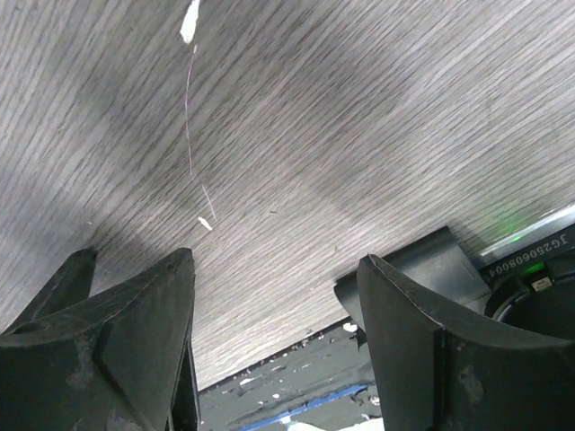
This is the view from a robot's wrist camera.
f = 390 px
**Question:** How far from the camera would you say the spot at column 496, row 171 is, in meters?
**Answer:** 0.149 m.

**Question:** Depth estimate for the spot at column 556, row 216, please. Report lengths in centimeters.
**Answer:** 16.2 cm.

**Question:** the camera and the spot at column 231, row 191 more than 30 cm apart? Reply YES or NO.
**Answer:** NO.

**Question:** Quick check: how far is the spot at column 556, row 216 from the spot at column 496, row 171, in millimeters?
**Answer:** 39 mm.

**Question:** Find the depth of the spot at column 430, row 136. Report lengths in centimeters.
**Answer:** 14.1 cm.

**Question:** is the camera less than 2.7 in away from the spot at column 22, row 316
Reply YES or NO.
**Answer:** NO.

